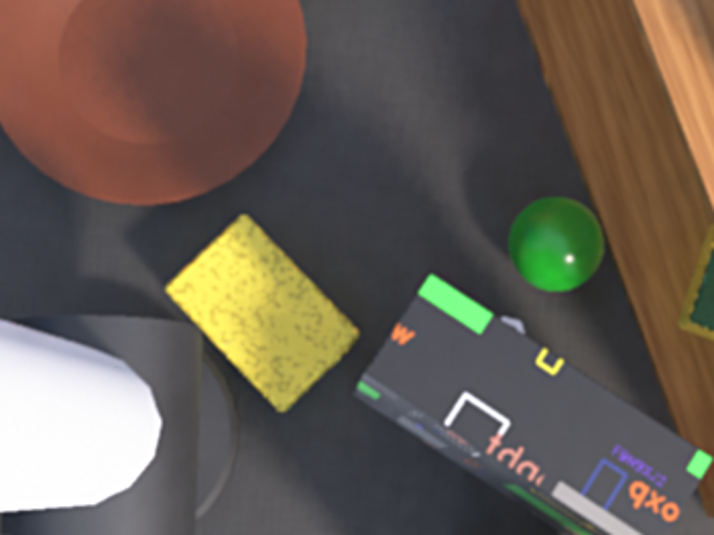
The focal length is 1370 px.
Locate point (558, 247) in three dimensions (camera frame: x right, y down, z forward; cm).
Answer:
(11.8, -1.2, 79.9)

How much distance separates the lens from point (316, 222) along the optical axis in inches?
33.63

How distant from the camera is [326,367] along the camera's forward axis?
2.638 ft

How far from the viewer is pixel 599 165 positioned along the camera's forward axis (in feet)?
2.802

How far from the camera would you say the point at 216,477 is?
2.609 ft

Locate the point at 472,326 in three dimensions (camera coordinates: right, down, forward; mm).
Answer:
(55, 28, 654)

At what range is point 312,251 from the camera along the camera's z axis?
0.851m

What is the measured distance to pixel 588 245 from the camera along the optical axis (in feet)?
2.638

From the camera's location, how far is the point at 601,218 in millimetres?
849

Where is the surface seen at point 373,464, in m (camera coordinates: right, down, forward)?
(0.010, 0.120, 0.833)

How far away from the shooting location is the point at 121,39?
0.864 metres

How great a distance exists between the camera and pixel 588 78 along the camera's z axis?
0.862 metres
